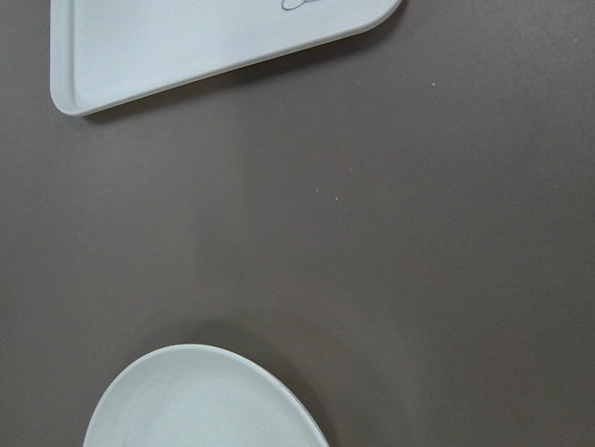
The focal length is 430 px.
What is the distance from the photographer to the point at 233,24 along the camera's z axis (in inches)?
12.39

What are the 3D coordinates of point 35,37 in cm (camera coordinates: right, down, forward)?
(-24.9, -17.5, 40.5)

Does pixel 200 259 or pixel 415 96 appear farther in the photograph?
pixel 200 259

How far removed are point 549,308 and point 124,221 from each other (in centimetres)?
29.7

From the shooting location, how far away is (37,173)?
1.265ft

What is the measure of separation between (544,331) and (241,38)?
268 millimetres

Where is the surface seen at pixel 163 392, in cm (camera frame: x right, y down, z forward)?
(-9.5, 11.9, 30.0)

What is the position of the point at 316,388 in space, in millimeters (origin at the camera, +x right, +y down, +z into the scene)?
(11, 103, 267)

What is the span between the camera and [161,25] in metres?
0.343

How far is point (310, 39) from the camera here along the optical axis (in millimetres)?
279

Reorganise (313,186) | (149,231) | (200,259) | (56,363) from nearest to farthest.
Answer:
(313,186)
(200,259)
(149,231)
(56,363)

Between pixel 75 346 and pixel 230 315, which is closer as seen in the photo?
pixel 230 315

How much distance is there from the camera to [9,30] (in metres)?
0.423

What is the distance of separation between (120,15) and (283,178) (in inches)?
8.46

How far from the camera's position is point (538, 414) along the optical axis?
22.0cm

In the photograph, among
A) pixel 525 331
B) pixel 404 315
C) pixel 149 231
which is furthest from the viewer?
pixel 149 231

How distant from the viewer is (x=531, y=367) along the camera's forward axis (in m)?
0.223

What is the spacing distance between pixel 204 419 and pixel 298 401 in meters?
0.085

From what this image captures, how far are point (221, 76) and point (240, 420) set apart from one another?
24.0cm

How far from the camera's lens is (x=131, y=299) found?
1.083 feet

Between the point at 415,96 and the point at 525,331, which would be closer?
the point at 525,331

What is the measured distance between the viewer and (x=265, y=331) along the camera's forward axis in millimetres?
284

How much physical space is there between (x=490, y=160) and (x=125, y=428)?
30.1 cm
